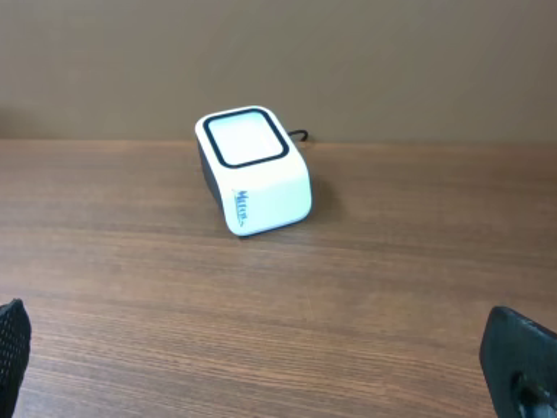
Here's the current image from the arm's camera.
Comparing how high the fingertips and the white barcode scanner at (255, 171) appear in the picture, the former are lower.
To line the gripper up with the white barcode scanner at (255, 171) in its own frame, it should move 0.1in to the left and 5.0in down.
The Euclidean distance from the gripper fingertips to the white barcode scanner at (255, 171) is 13.8in.
